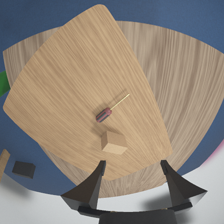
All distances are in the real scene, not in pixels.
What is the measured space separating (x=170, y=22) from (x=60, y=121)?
43.31 inches

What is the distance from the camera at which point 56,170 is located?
5.678ft

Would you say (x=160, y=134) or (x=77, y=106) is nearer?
(x=77, y=106)

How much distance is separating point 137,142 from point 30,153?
1.95 meters

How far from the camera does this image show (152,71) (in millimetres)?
225

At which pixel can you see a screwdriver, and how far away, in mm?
(106, 112), 254 mm

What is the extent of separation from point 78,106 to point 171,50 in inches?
10.61

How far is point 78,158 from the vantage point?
0.39 metres

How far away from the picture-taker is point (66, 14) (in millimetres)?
524

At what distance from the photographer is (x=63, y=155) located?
0.37 metres

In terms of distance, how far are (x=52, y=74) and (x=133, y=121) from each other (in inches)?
9.94

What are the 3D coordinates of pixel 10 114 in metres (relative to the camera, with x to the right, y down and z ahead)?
(-0.342, 0.010, 0.241)

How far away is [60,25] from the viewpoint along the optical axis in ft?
1.88

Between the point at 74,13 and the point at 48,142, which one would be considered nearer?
the point at 48,142

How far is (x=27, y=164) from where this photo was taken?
152.1 cm

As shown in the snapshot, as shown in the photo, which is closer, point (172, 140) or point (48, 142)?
point (48, 142)

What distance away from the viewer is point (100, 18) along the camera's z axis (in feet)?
0.49

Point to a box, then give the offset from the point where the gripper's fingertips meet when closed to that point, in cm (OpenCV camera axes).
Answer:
[113, 142], offset (-2.2, 2.4, 16.7)

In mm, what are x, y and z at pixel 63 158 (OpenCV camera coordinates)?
(-209, 194, 383)
